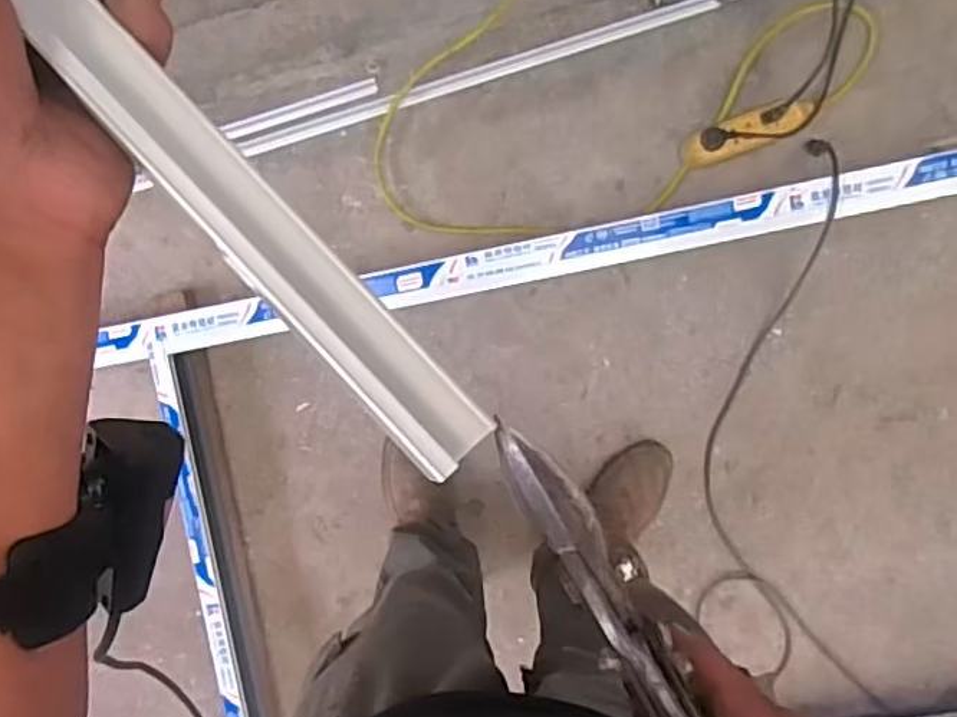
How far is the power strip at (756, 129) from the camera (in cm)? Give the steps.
Endpoints: (683, 156), (813, 106)
Real size ≈ 18.5 cm
Size in pixels = √((813 - 683)² + (156 - 106)²) = 139 px
Focal length ≈ 800 px
Depth = focal length · real size / size in pixels = 800 · 18.5 / 139 = 106.5 cm
